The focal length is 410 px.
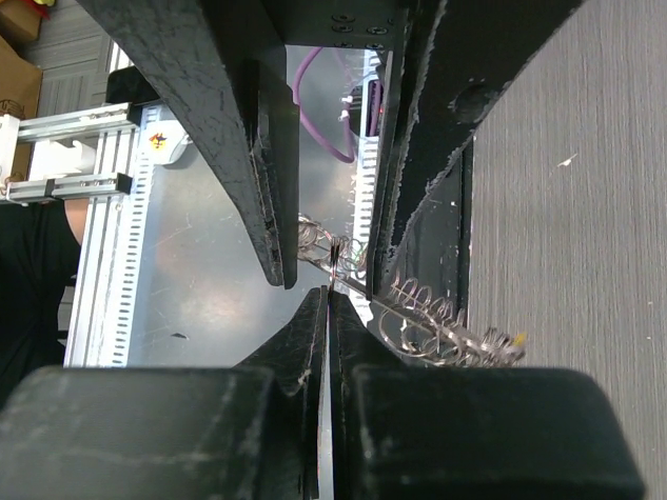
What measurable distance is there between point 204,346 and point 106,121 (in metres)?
0.403

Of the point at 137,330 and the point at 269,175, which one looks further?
the point at 137,330

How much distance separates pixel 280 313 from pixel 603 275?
36.9cm

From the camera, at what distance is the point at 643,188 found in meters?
0.421

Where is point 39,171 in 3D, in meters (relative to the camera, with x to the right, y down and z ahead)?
(-0.523, -0.141, 0.728)

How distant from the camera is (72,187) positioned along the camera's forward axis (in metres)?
0.663

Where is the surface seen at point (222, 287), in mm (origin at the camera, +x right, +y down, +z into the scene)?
(-152, 52, 568)

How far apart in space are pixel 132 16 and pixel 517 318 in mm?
458

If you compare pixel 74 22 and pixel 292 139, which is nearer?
pixel 292 139

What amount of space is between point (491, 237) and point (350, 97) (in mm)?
259

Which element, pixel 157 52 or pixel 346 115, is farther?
pixel 346 115

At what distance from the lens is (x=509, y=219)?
461mm

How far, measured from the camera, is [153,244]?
0.619 m

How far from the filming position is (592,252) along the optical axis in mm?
428

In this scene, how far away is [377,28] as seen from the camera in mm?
107

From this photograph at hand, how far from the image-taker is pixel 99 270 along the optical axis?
64.9cm

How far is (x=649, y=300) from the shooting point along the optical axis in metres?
0.405
